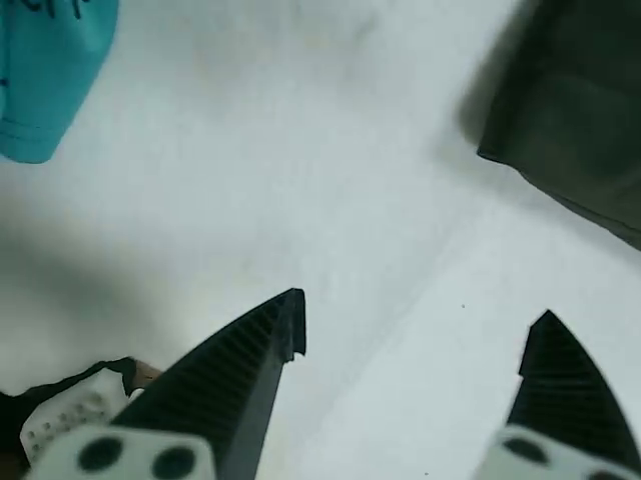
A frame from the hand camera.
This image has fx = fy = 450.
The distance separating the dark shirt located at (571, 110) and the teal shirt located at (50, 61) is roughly 18.1 centimetres.
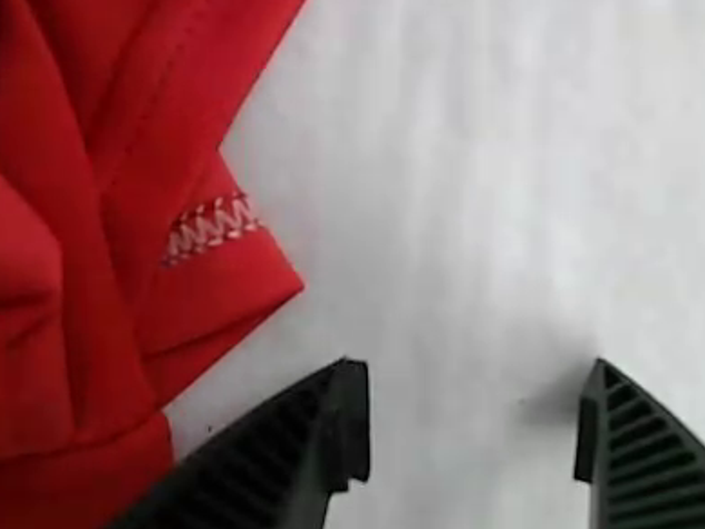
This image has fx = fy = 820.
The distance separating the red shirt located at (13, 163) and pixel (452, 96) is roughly 6.1 centimetres.
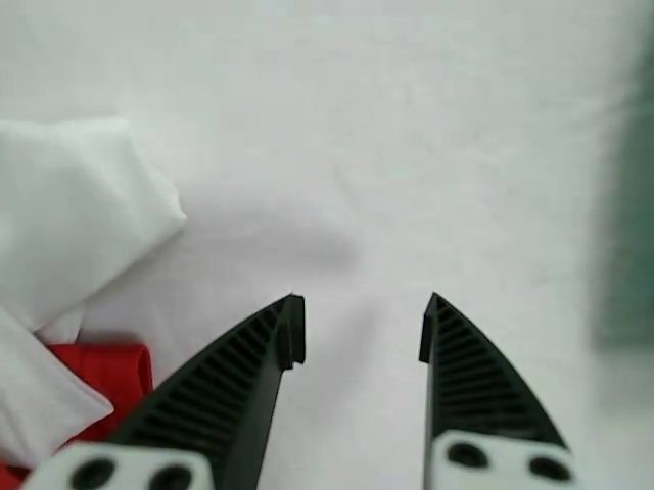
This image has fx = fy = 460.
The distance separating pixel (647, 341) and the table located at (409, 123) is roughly 11.5 centimetres.
